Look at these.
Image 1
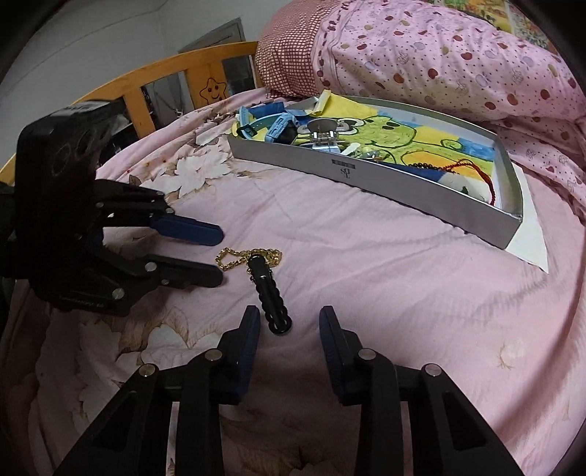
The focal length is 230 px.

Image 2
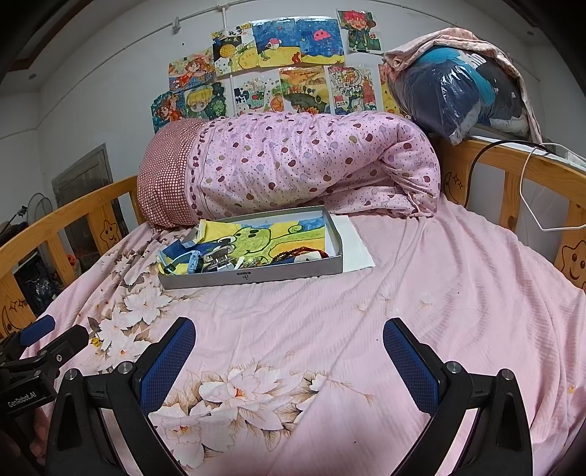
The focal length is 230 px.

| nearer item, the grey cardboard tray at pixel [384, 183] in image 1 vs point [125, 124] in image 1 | The grey cardboard tray at pixel [384, 183] in image 1 |
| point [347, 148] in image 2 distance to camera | 18 in |
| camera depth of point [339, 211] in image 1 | 7 in |
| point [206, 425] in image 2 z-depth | 6 in |
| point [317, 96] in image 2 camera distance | 40 in |
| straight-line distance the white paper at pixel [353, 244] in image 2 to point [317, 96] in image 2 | 40 in |
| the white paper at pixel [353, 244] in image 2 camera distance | 17 in |
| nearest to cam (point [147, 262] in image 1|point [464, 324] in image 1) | Point [464, 324] in image 1 |
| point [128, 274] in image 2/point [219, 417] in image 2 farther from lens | Point [128, 274] in image 2 |
